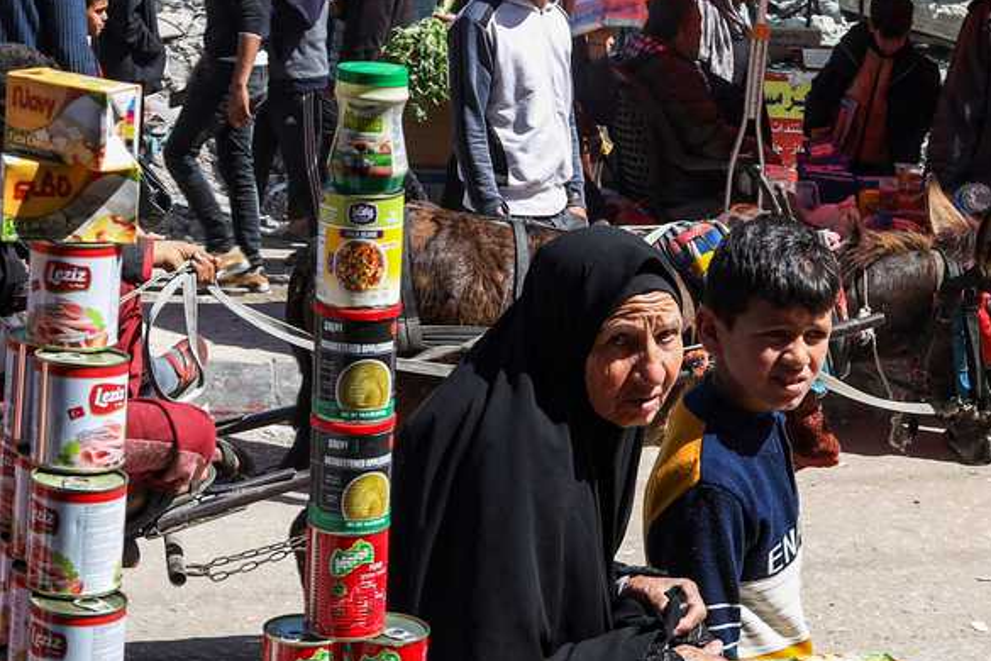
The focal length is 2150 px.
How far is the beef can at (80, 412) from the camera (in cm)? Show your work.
Edge pixels: (80, 353), (80, 474)
Actual span ≈ 17.8 cm
Span in the image = 474 - 353 = 121 px
Depth = focal length · actual span / span in the image = 2150 · 17.8 / 121 = 316.3 cm
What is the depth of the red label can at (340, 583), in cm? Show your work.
Edge pixels: (345, 533), (345, 641)
Actual span ≈ 16.6 cm
Span in the image = 641 - 533 = 108 px
Depth = focal length · actual span / span in the image = 2150 · 16.6 / 108 = 330.5 cm
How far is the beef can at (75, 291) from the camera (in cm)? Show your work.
Edge pixels: (75, 244), (75, 351)
Actual span ≈ 16.2 cm
Span in the image = 351 - 244 = 107 px
Depth = focal length · actual span / span in the image = 2150 · 16.2 / 107 = 325.5 cm
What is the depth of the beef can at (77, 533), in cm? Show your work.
Edge pixels: (77, 474), (77, 597)
Actual span ≈ 18.0 cm
Span in the image = 597 - 474 = 123 px
Depth = focal length · actual span / span in the image = 2150 · 18.0 / 123 = 314.6 cm
